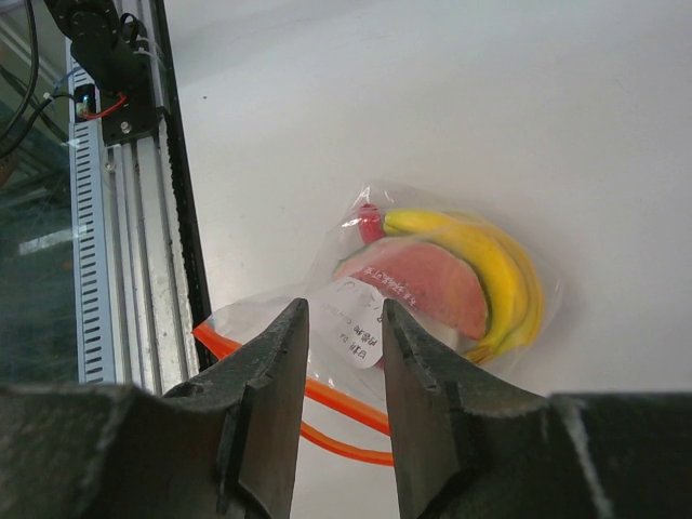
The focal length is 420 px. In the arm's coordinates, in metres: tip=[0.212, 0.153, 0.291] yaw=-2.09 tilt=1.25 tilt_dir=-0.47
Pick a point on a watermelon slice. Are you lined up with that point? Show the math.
Watermelon slice: pixel (414, 273)
Spot straight below the gripper: (384, 375)
Error right in the picture ≈ 0.032 m
Error up in the picture ≈ 0.068 m
Picture right, in the arm's axes = (cos(yaw), sin(yaw)) = (cos(-2.09), sin(-2.09)) = (-0.496, -0.868)
Picture up, in the arm's axes = (-sin(yaw), cos(yaw)) = (0.868, -0.496)
Move = error right × picture right + error up × picture up = 0.032 × (-0.496, -0.868) + 0.068 × (0.868, -0.496) = (0.043, -0.062) m
Goal = tip + move = (0.212, 0.153) + (0.043, -0.062) = (0.255, 0.091) m
Length of the move = √(0.043² + (-0.062)²) = 0.075 m
Lined up (within 0.02 m)? 0.075 ≥ 0.02, so no
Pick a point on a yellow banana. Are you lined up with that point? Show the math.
Yellow banana: pixel (467, 240)
Spot straight below the gripper: (384, 375)
Error right in the picture ≈ 0.079 m
Error up in the picture ≈ 0.105 m
Picture right, in the arm's axes = (cos(yaw), sin(yaw)) = (cos(-2.09), sin(-2.09)) = (-0.496, -0.868)
Picture up, in the arm's axes = (-sin(yaw), cos(yaw)) = (0.868, -0.496)
Move = error right × picture right + error up × picture up = 0.079 × (-0.496, -0.868) + 0.105 × (0.868, -0.496) = (0.052, -0.121) m
Goal = tip + move = (0.212, 0.153) + (0.052, -0.121) = (0.264, 0.032) m
Length of the move = √(0.052² + (-0.121)²) = 0.132 m
Lined up (within 0.02 m)? 0.132 ≥ 0.02, so no
